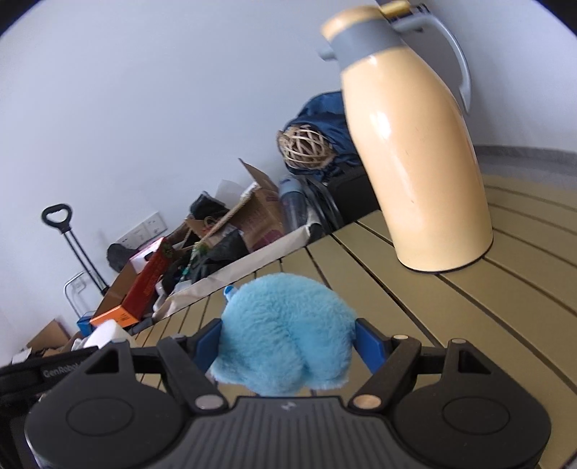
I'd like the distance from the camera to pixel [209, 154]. 1010 millimeters
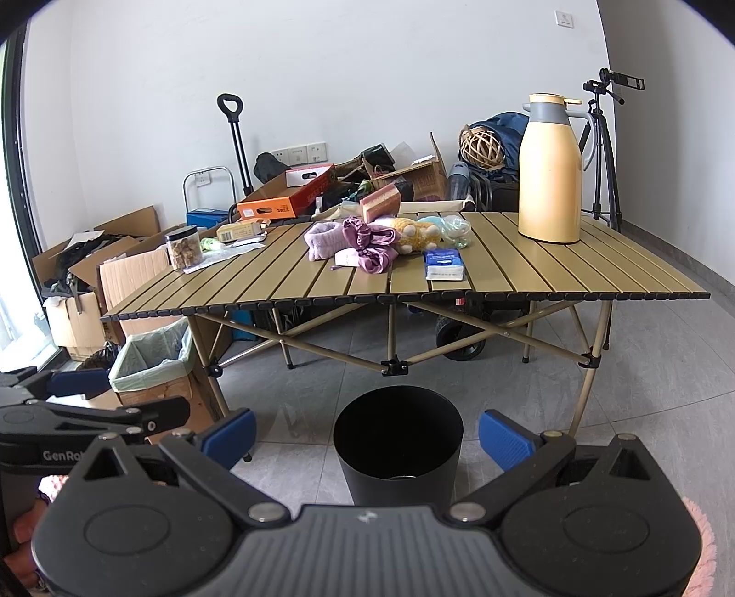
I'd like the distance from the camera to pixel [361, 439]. 651 millimeters
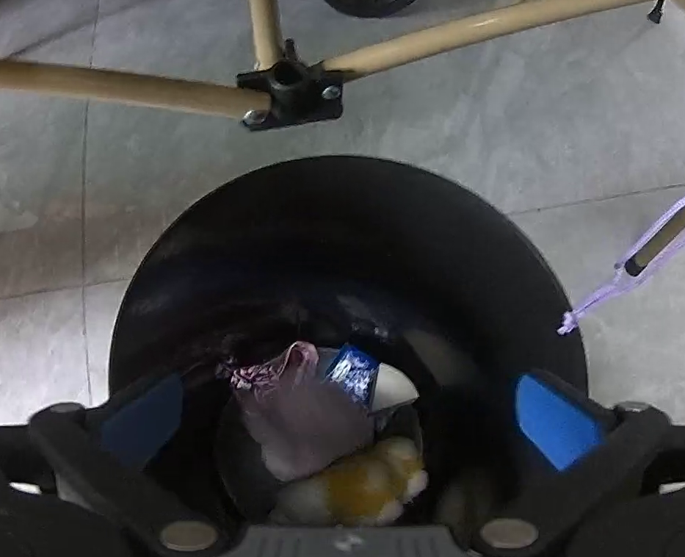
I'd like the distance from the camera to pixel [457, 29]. 237 millimeters
